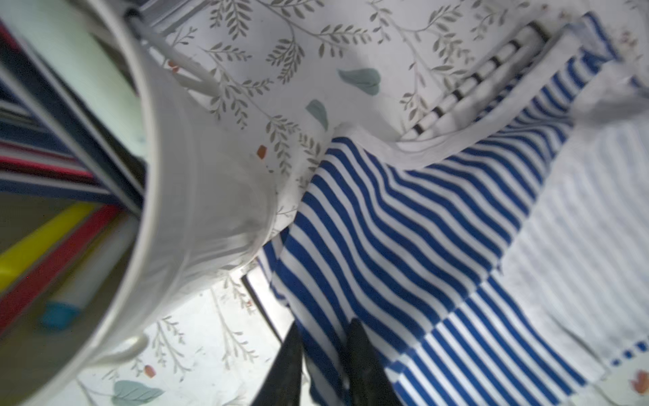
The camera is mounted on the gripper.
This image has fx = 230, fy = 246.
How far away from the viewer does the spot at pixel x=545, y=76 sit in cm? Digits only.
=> 14.5
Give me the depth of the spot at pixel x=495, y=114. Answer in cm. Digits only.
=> 14.8
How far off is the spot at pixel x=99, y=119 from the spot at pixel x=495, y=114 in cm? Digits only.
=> 19.7
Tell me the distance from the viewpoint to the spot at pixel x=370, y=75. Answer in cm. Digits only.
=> 16.5
